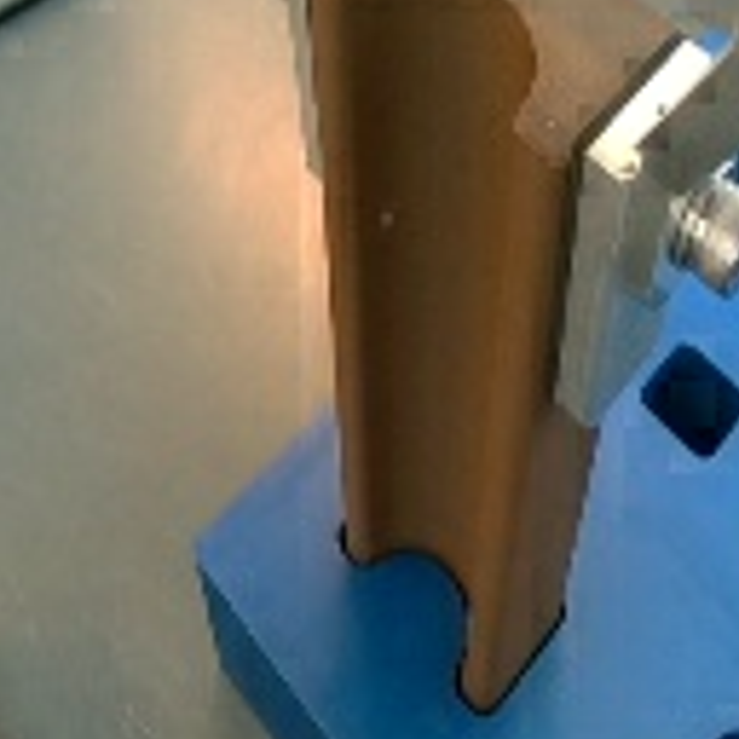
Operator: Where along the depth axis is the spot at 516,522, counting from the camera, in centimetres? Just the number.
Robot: 14.5
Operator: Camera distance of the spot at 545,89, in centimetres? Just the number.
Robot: 10.9
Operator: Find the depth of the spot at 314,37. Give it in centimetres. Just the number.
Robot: 12.9
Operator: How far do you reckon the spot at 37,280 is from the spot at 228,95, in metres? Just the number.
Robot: 0.097
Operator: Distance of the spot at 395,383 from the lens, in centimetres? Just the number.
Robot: 16.9
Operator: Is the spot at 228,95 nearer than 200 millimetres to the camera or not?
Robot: Nope
